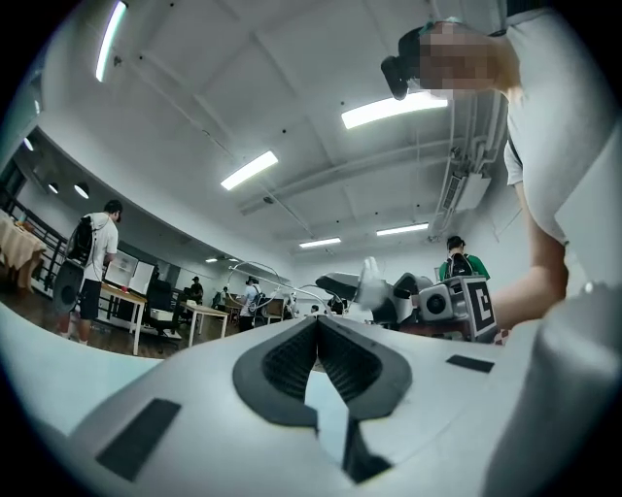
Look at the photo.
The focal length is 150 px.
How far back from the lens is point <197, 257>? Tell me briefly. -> 465 cm from the camera.
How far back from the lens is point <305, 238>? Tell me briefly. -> 508 cm from the camera.
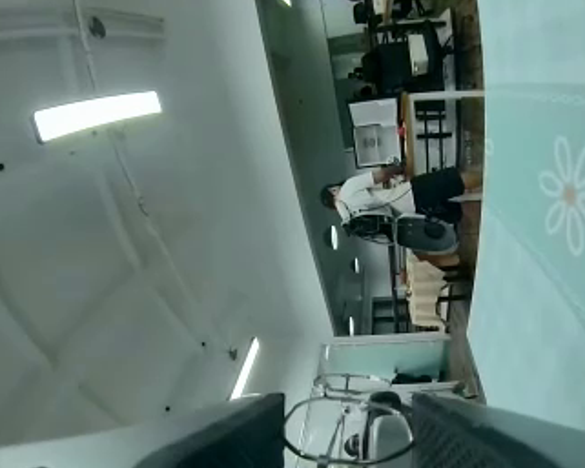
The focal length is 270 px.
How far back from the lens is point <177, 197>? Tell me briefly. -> 366 cm from the camera.
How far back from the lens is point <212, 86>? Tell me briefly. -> 339 cm from the camera.
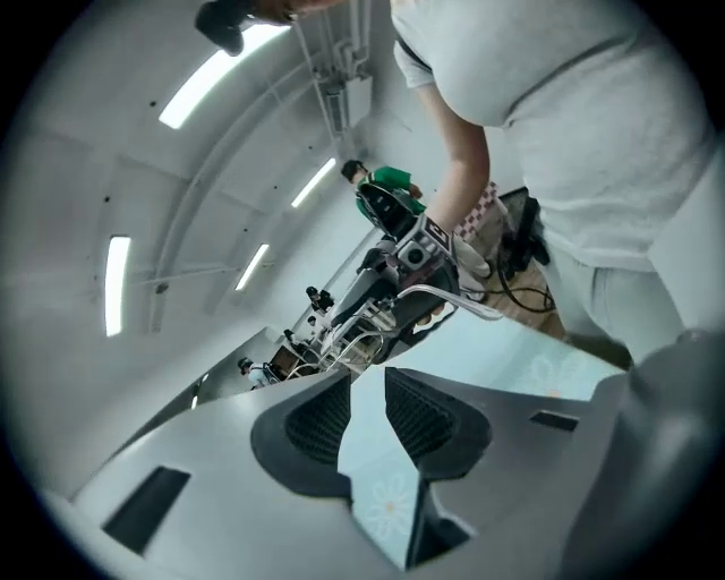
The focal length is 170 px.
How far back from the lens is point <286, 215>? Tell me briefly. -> 411 cm from the camera.
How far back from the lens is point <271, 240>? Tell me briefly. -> 427 cm from the camera.
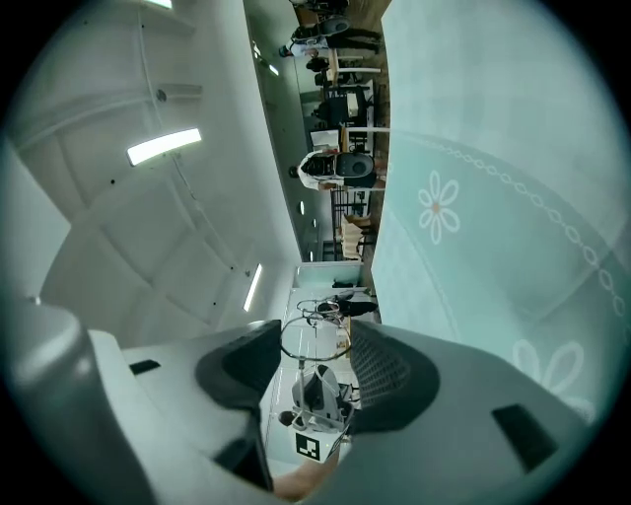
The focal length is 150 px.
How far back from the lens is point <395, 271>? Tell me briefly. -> 52 cm from the camera.
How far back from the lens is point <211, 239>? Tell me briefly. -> 306 cm from the camera.
